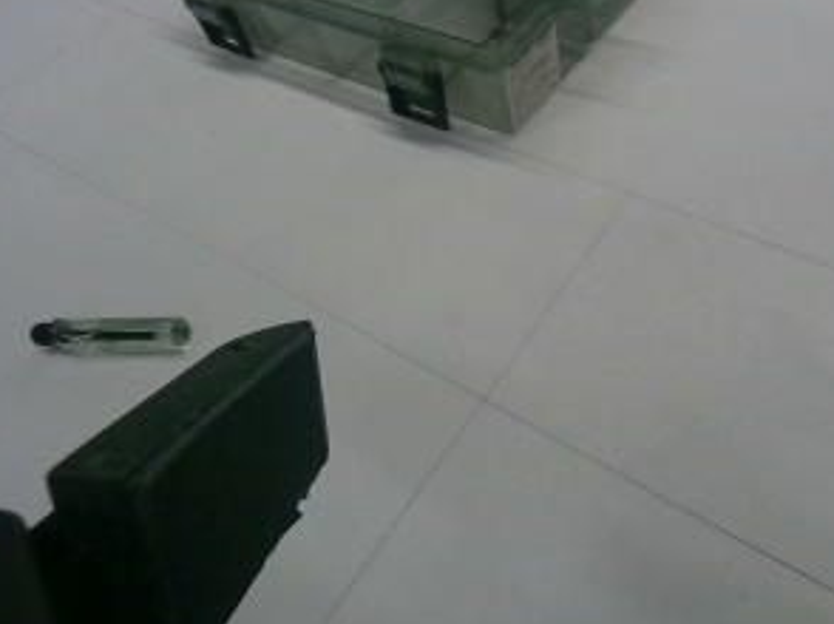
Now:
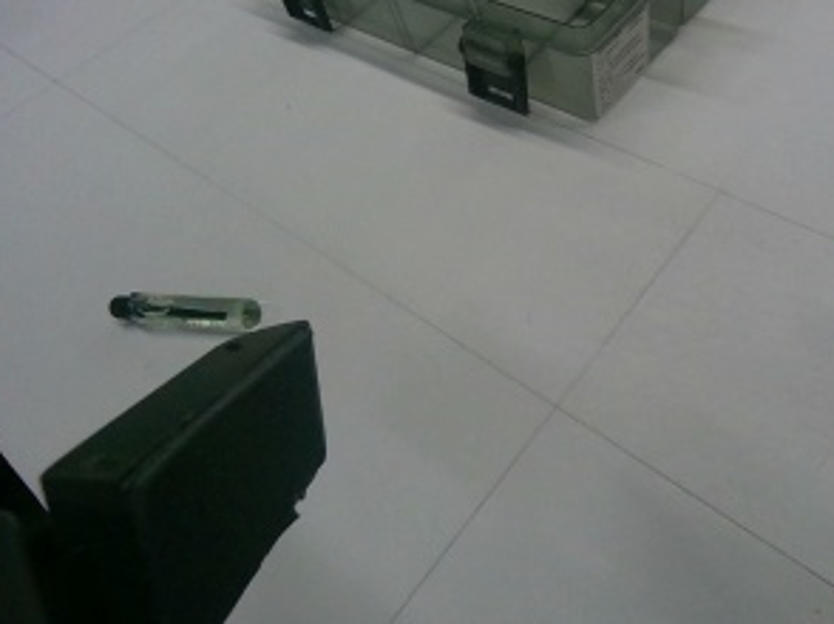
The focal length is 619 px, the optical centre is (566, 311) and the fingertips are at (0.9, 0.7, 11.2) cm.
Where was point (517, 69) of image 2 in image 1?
[435, 88]
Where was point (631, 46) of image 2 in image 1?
[542, 63]
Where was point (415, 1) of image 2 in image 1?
[335, 26]
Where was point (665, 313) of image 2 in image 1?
[583, 307]
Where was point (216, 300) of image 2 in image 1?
[144, 321]
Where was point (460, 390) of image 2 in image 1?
[391, 390]
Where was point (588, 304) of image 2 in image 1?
[511, 303]
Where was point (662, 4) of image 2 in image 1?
[568, 23]
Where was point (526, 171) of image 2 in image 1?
[448, 183]
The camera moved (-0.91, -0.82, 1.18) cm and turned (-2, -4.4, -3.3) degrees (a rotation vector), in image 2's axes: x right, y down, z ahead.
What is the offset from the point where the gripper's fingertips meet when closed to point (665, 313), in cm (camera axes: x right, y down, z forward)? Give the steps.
Match in image 1: (583, 307)
Lens distortion: small
With the camera's turn undone = (583, 307) rotated by (2, 4.4, 3.3) degrees = (632, 288)
Disparity in x = 632 - 665 = -33 px
Pixels from centre = 632 - 566 = 66 px
Depth = (focal length * move right - pixels from centre * move ahead) / disparity = (619 * (-0.91) - 66 * 1.18) / (-33) = (-563.29 - 77.88) / (-33) = -641.17 / (-33) = 19.4 cm
Right of the camera = (x - centre x) * depth / focal length = (665 - 566) * 19.4 / 619 = 3.1 cm
Down from the camera = (y - centre y) * depth / focal length = (313 - 311) * 19.4 / 619 = 0.1 cm
Offset = (right, down, depth) - fingertips = (3.1, 0.1, 19.4) - (0.9, 0.7, 11.2) = (2.2, -0.6, 8.2) cm
Between the fingers? no
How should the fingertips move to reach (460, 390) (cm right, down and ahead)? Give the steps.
Match in image 1: (391, 390)
Lens distortion: small
With the camera's turn undone = (391, 390) rotated by (2, 4.4, 3.3) degrees = (438, 358)
Disparity in y = 358 - 390 = -32 px
Pixels from centre = 358 - 311 = 47 px
Depth = (focal length * move down - pixels from centre * move ahead) / disparity = (619 * (-0.82) - 47 * 1.18) / (-32) = (-507.58 - 55.46) / (-32) = -563.04 / (-32) = 17.6 cm
Right of the camera = (x - centre x) * depth / focal length = (460 - 566) * 17.6 / 619 = -3.0 cm
Down from the camera = (y - centre y) * depth / focal length = (390 - 311) * 17.6 / 619 = 2.2 cm
Offset = (right, down, depth) - fingertips = (-3.0, 2.2, 17.6) - (0.9, 0.7, 11.2) = (-3.9, 1.5, 6.4) cm
Between the fingers? no
